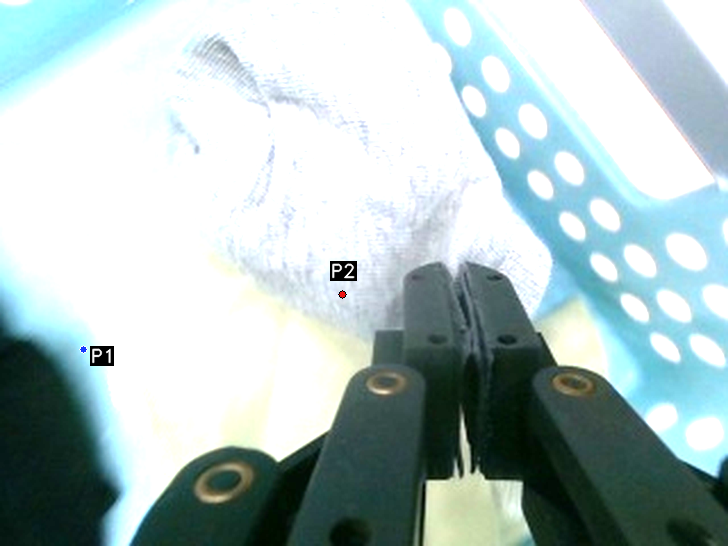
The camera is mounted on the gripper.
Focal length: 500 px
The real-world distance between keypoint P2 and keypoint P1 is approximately 8.1 centimeters.
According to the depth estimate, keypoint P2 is 10.6 centimeters from the camera.
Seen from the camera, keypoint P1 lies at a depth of 14.0 centimeters.
